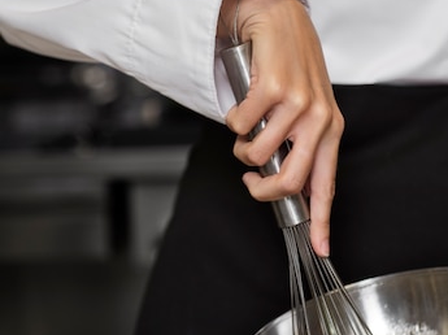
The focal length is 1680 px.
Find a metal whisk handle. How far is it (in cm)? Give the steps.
Location: (273, 166)
Opposite edges: (230, 47), (296, 225)
Apparent size = sqrt((296 - 230)^2 + (225 - 47)^2) = 190 px
Real size: about 13.0 cm
Depth = focal length * real size / apparent size = 1680 * 13.0 / 190 = 114.9 cm
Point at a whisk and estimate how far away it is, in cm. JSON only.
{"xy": [312, 277], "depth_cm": 117.3}
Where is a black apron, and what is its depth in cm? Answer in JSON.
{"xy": [368, 221], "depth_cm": 146.7}
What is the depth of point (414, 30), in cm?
145.7
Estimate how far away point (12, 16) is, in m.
1.312
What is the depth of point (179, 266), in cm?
148.7
